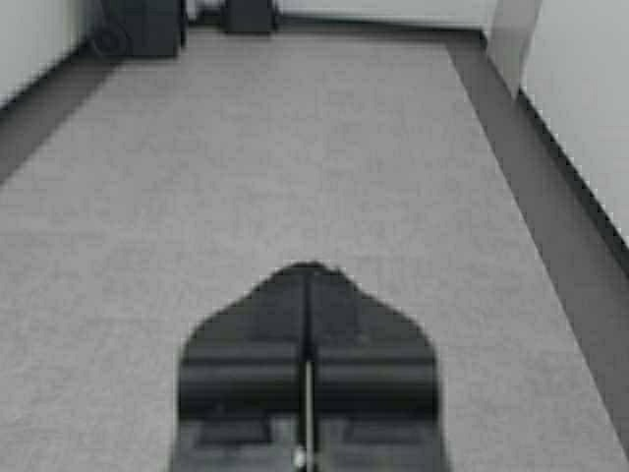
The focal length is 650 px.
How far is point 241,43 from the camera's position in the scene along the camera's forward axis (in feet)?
10.59

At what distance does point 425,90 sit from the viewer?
9.223 feet

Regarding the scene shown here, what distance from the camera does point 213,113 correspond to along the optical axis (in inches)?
96.44

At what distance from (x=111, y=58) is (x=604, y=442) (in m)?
2.53

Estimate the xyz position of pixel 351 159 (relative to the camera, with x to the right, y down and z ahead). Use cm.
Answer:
(11.9, -32.4, 219.5)

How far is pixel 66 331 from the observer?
140.0 cm

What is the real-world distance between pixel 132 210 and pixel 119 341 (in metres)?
0.55

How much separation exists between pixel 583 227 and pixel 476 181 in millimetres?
371

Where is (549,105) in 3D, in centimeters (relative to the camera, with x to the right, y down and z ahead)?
(85.4, -55.0, 238.2)

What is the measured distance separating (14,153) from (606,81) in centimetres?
184.1

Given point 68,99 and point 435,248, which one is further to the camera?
point 68,99

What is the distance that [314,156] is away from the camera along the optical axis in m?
2.20

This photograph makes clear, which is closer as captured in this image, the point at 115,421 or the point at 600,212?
the point at 115,421

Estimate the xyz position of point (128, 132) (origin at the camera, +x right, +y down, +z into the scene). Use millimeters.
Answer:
(-651, -431, 2265)

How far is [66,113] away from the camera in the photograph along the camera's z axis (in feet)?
7.73

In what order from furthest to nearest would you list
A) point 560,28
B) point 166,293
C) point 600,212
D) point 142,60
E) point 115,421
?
point 142,60 > point 560,28 > point 600,212 > point 166,293 > point 115,421

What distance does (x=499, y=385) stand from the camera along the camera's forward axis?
134.0 cm

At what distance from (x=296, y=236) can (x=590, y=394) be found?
82.3cm

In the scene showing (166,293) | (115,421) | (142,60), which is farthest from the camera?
(142,60)

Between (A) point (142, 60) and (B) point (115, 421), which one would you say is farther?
(A) point (142, 60)

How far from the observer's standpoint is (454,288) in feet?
5.31

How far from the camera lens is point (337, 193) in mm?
1988

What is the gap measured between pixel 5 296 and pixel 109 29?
1.76 m
